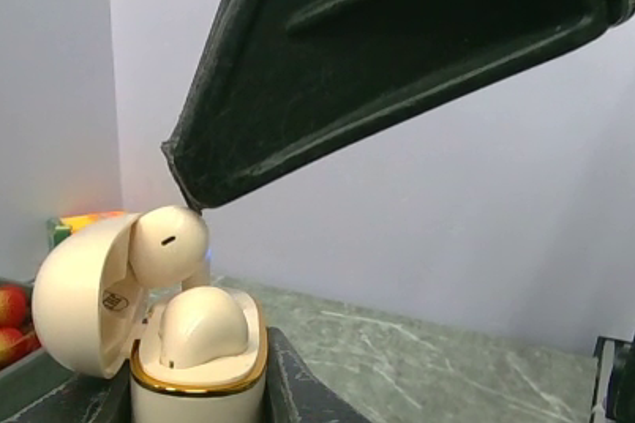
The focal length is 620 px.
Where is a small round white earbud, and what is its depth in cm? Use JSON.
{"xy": [202, 325], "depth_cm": 10.0}
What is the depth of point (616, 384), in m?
0.415
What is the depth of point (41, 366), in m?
0.570
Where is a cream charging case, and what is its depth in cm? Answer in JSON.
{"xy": [196, 415], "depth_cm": 9.4}
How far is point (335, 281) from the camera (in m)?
0.854
